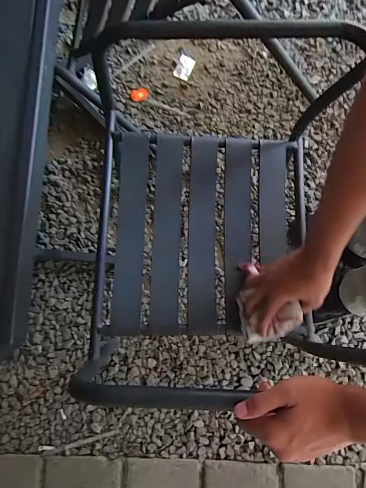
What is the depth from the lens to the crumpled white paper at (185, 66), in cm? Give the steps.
Edge pixels: (188, 56), (178, 78)
Actual size across the line of sight ≈ 8.7 cm
Size in the image = √((188 − 178)² + (78 − 56)²) = 24 px
Focal length ≈ 330 px
Distance = focal length × actual size ÷ size in the image = 330 × 8.7 ÷ 24 = 119.6 cm
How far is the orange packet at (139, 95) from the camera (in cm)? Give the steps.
Edge pixels: (130, 95), (149, 95)
Actual size across the line of sight ≈ 6.8 cm
Size in the image = 149 − 130 = 19 px
Distance = focal length × actual size ÷ size in the image = 330 × 6.8 ÷ 19 = 118.1 cm
